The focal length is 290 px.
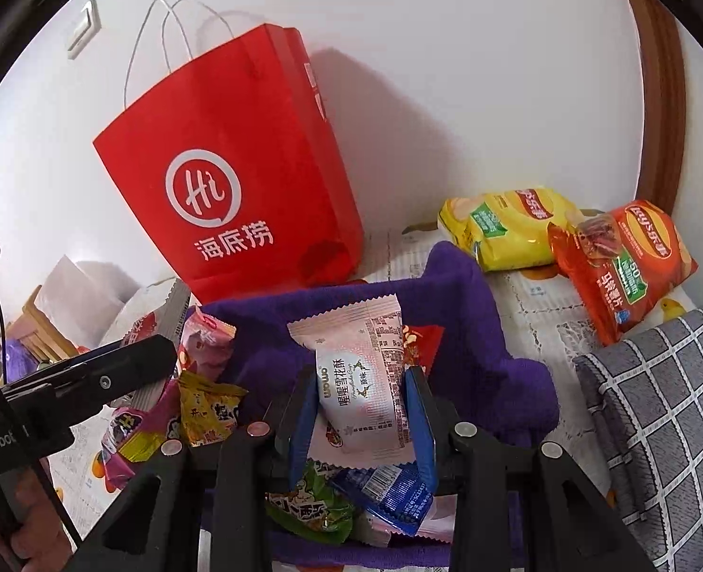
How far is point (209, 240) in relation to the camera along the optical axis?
0.282 meters

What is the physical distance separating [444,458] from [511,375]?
10.2 cm

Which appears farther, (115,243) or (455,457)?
(115,243)

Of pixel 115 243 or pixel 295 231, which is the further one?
pixel 115 243

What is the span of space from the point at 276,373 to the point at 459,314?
162mm

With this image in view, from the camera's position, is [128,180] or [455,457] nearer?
[455,457]

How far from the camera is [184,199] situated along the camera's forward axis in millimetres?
247

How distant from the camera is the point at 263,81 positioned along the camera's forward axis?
0.175 m

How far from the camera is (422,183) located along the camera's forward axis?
0.350 meters

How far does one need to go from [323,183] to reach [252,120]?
0.273ft

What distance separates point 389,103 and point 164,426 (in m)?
0.376

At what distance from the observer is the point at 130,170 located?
22.0cm

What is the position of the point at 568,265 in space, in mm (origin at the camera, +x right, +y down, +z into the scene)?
(192, -21, 208)

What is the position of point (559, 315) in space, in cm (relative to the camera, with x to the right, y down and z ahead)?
(18.2, 2.4, 20.9)

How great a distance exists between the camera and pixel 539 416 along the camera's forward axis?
11.8cm

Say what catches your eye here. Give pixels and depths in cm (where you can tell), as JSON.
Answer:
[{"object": "orange crisp bag", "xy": [626, 265]}, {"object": "yellow crisp bag", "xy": [508, 228], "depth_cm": 24.7}, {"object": "grey checked cushion", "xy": [665, 404]}]

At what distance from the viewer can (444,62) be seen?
0.802 ft

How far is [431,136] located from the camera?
0.308m
